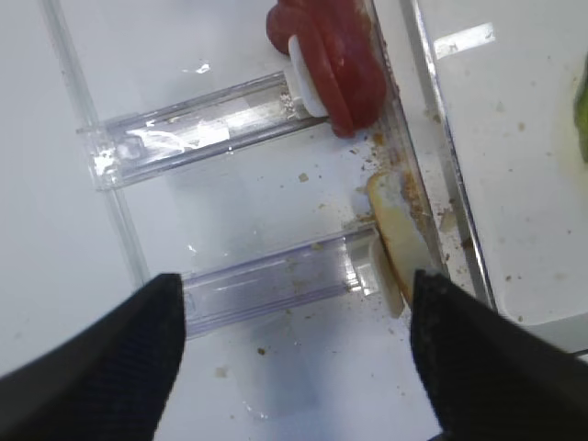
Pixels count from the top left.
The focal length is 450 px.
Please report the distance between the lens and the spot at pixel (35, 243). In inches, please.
11.1 in
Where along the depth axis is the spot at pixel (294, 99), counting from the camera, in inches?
8.7 in
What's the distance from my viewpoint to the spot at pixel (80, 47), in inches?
10.6 in
